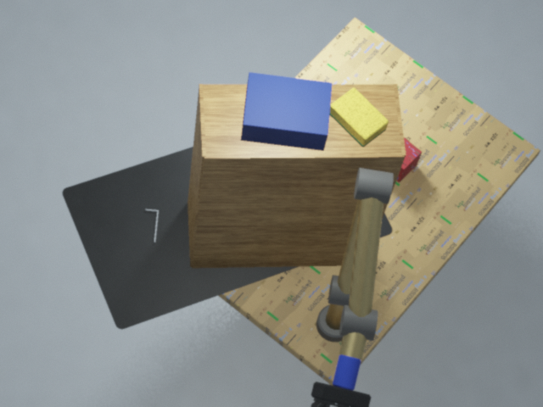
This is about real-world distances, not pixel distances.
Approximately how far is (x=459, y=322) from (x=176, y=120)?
3.366ft

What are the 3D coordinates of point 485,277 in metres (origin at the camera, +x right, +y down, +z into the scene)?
(0.619, 0.214, 4.097)

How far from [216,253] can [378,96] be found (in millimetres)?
553

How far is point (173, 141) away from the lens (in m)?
4.204

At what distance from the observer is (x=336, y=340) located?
3170 mm

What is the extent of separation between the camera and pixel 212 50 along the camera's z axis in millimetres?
4365

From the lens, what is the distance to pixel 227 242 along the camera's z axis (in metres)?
3.125

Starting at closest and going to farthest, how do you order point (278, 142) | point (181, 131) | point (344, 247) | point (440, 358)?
point (278, 142), point (344, 247), point (440, 358), point (181, 131)

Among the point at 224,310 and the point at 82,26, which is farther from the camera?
the point at 82,26

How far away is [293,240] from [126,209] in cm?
41.7

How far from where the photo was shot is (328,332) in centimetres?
315.5

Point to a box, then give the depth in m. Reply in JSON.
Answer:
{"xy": [287, 111], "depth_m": 2.771}

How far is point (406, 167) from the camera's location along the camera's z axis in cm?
333.7

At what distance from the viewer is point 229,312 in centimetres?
396.9

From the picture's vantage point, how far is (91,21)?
14.338 feet

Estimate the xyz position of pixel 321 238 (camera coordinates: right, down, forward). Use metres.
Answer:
(0.112, 0.078, 3.136)

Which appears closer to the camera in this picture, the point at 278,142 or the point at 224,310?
the point at 278,142

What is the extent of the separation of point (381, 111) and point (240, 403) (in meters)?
1.260
